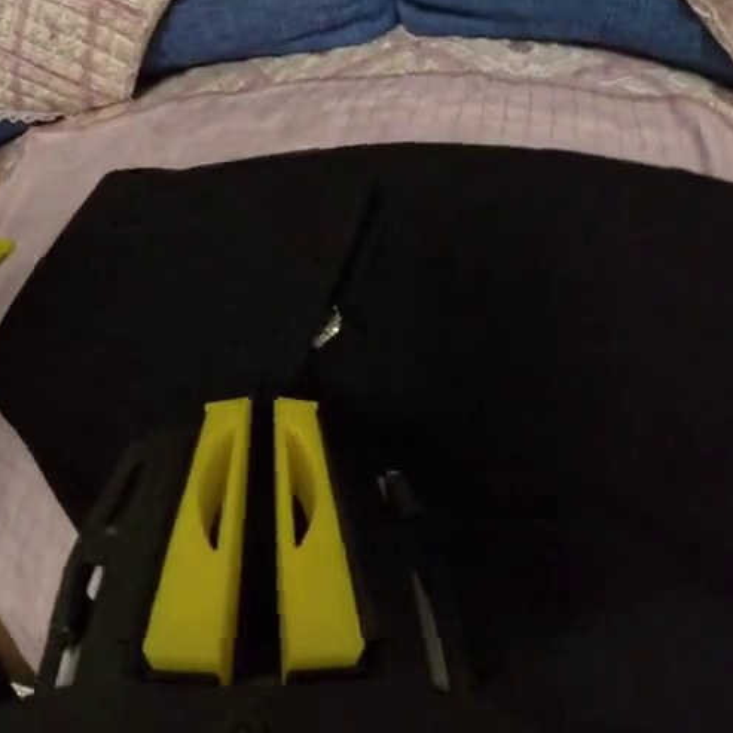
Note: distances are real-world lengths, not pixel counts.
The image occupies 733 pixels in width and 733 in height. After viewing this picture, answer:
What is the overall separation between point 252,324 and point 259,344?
0.073ft

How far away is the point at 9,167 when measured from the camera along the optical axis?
2.565 feet

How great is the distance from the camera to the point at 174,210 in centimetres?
45.0

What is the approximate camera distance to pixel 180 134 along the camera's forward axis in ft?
1.935

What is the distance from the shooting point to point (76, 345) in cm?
39.6

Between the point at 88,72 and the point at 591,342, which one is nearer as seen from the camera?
the point at 591,342

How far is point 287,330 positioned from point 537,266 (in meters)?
0.206

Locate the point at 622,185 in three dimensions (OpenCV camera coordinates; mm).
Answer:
(236, -164, 332)

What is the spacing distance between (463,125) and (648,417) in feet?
1.218

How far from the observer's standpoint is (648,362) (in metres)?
0.272

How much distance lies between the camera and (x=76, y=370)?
379 mm

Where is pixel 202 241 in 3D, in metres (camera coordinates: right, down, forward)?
(-0.167, -0.136, 0.413)

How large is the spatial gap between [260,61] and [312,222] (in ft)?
1.792

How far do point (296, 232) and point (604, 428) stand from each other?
0.303 meters

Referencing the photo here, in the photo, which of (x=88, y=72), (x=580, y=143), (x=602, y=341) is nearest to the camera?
(x=602, y=341)

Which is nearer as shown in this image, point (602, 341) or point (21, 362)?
point (602, 341)

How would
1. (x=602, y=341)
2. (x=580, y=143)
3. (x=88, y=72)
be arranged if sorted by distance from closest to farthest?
(x=602, y=341) < (x=580, y=143) < (x=88, y=72)

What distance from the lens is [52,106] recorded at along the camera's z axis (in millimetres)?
731

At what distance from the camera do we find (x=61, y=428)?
34.9 centimetres

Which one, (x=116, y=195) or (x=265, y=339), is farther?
(x=116, y=195)

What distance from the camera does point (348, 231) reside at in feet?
1.210

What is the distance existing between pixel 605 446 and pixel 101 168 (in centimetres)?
81.8

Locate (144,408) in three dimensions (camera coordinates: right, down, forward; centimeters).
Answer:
(-19.6, 3.4, 33.6)
